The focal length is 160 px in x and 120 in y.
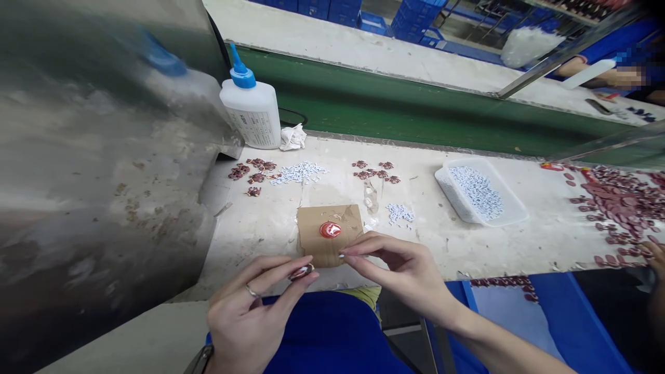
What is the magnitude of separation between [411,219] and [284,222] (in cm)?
27.3

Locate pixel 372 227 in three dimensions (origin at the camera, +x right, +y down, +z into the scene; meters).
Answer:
(0.090, 0.108, 0.334)

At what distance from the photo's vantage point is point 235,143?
30.1 centimetres

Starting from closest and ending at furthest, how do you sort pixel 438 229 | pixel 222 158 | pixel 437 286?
pixel 437 286 → pixel 222 158 → pixel 438 229

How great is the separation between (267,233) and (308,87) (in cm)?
52.4

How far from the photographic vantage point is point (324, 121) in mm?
434

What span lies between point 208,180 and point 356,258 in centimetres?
31.1

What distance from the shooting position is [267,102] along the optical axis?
227mm

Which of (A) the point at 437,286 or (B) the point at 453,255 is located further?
(B) the point at 453,255

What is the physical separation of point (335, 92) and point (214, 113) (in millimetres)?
406

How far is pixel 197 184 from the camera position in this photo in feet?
0.672

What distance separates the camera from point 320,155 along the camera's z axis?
38.0 centimetres

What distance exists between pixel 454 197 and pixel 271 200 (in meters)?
0.418

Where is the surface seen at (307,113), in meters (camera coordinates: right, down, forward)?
(-0.057, -0.265, 0.436)

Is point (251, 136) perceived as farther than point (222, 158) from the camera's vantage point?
No

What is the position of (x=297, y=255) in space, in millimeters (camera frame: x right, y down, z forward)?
(-56, 156, 282)

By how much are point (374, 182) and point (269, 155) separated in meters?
0.251

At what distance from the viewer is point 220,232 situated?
27.6 cm

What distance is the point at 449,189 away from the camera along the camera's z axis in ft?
1.283

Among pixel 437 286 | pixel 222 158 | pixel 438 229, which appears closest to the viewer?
pixel 437 286

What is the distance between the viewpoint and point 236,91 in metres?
0.209

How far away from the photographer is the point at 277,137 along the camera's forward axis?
0.327 meters

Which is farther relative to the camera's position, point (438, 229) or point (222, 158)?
point (438, 229)
